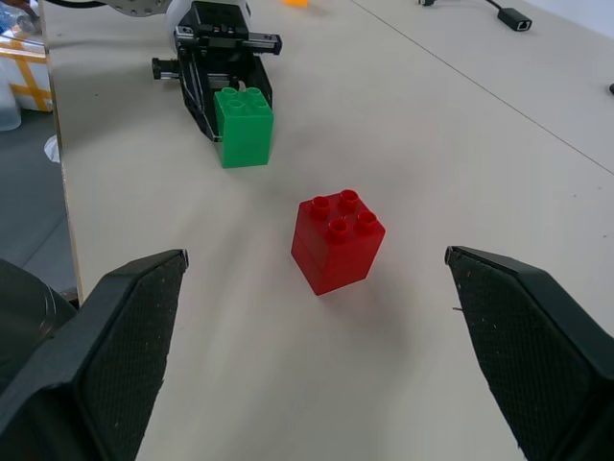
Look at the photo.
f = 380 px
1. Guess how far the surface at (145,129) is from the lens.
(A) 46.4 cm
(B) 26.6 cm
B
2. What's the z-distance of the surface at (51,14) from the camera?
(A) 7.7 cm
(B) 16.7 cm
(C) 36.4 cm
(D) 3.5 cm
C
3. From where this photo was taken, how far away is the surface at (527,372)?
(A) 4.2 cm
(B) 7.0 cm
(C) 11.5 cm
B
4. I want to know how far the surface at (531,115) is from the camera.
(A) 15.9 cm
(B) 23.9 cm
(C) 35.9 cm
C
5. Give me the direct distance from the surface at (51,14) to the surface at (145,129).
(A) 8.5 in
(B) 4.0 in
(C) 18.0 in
A
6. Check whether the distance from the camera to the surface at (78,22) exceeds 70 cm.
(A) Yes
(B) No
B
